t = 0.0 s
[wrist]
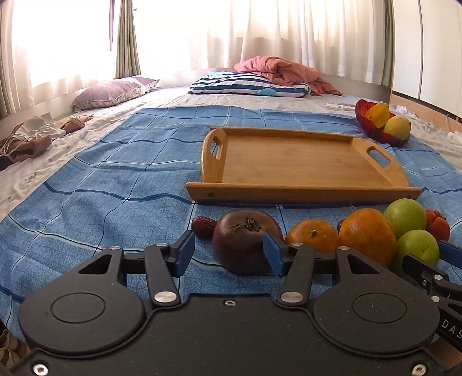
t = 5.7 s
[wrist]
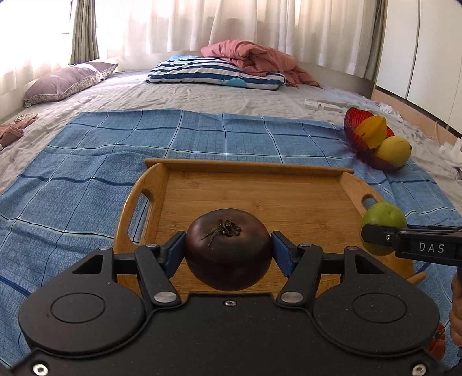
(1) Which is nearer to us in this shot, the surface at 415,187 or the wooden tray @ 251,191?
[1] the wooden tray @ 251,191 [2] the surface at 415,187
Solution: 1
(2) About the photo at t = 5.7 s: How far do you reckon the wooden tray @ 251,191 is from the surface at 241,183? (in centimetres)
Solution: 2.1 cm
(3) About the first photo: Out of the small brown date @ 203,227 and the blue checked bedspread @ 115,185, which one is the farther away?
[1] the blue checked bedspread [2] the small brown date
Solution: 1
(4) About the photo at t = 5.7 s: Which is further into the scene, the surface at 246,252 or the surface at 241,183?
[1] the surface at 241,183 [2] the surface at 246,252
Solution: 1
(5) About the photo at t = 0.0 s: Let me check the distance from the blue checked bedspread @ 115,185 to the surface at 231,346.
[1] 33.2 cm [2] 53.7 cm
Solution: 1
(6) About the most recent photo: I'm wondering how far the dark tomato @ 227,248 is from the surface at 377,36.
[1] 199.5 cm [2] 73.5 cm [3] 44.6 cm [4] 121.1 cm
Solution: 1
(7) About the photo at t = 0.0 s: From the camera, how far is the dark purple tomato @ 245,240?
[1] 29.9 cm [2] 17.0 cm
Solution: 2
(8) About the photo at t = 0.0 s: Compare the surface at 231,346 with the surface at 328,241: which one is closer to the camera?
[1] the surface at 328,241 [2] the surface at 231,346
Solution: 2
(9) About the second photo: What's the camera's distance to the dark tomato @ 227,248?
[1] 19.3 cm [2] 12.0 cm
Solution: 2
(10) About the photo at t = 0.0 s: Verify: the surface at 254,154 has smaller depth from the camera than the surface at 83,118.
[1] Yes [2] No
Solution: 1
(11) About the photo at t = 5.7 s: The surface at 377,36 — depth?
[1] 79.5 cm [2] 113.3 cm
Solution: 2
